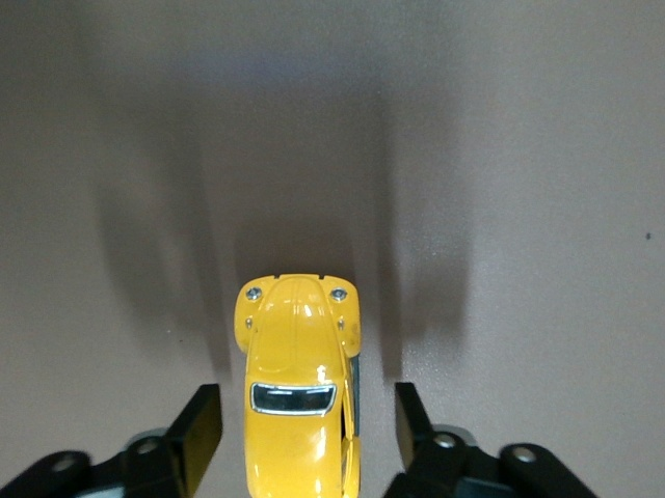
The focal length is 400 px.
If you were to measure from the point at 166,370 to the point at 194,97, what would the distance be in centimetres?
11.1

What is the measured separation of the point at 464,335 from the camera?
15.8cm

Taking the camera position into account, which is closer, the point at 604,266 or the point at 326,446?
the point at 326,446

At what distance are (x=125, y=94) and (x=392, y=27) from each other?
9.9 cm

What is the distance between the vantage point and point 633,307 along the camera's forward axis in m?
0.153

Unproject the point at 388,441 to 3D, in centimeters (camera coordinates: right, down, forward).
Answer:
(2.2, 8.1, 16.9)

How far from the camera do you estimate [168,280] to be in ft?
0.525

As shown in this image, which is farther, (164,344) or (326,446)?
(164,344)

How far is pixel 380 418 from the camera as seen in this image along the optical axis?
0.167m

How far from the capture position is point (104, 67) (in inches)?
5.71

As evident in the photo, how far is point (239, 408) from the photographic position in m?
0.169

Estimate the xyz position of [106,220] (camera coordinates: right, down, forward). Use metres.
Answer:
(-0.089, -0.012, 0.156)

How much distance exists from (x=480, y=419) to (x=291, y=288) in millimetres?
99

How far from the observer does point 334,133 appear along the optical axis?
14.6 cm

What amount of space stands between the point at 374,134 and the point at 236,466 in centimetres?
15.2

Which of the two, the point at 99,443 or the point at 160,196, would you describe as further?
the point at 99,443

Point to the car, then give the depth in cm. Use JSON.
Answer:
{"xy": [295, 383], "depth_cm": 12.6}

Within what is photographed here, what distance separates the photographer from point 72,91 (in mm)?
147
